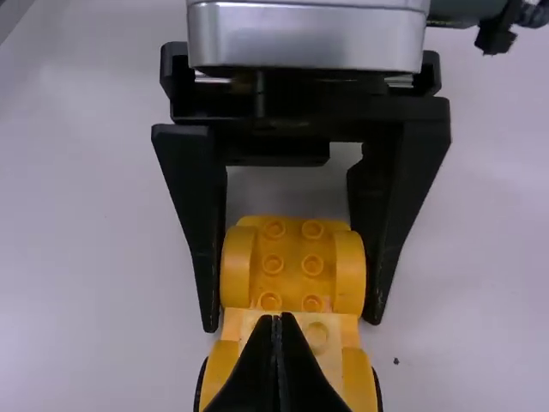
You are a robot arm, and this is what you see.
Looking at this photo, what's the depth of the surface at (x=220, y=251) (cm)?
About 13.0 centimetres.
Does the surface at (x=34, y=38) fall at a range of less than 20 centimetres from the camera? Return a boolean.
False
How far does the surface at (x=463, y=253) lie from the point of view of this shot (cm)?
About 16.1 centimetres.
